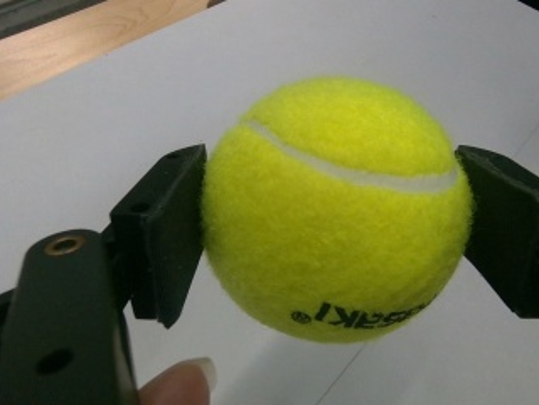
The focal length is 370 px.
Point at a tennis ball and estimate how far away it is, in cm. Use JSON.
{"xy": [337, 201], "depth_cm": 7.8}
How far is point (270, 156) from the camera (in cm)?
8.3
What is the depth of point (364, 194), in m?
0.08
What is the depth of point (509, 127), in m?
0.31
